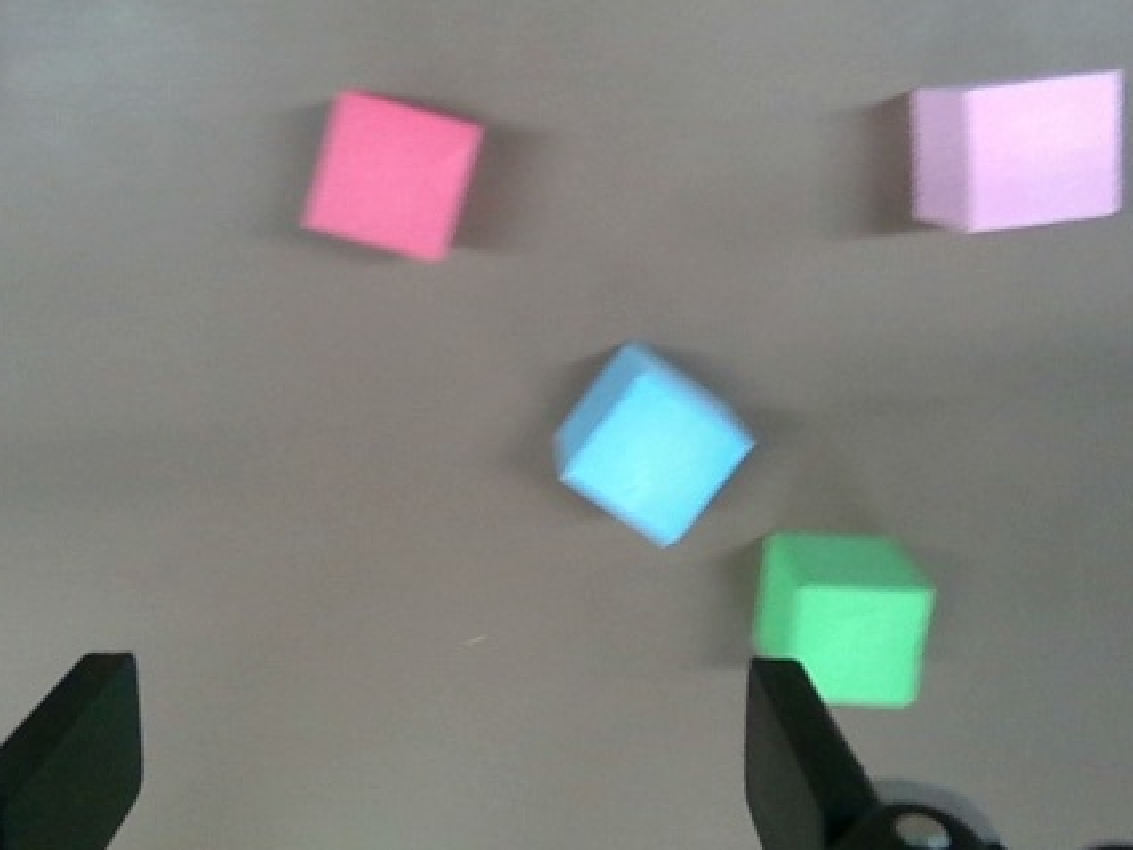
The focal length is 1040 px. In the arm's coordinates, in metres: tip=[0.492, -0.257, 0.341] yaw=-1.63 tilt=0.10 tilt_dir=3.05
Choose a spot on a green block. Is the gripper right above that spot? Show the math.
Green block: at (843, 622)
Spot straight below the gripper: (487, 319)
Offset right in the image ≈ 0.162 m
Offset up in the image ≈ -0.134 m
Image right, in the arm's axes = (cos(yaw), sin(yaw)) = (cos(-1.63), sin(-1.63)) = (-0.059, -0.998)
Image up, in the arm's axes = (-sin(yaw), cos(yaw)) = (0.998, -0.059)
Move = offset right × image right + offset up × image up = 0.162 × (-0.059, -0.998) + (-0.134) × (0.998, -0.059) = (-0.143, -0.154) m
New position = tip + move = (0.492, -0.257) + (-0.143, -0.154) = (0.349, -0.411) m
Distance to move = √((-0.143)² + (-0.154)²) = 0.210 m
Lined up (within 0.02 m)? 0.210 ≥ 0.02, so no
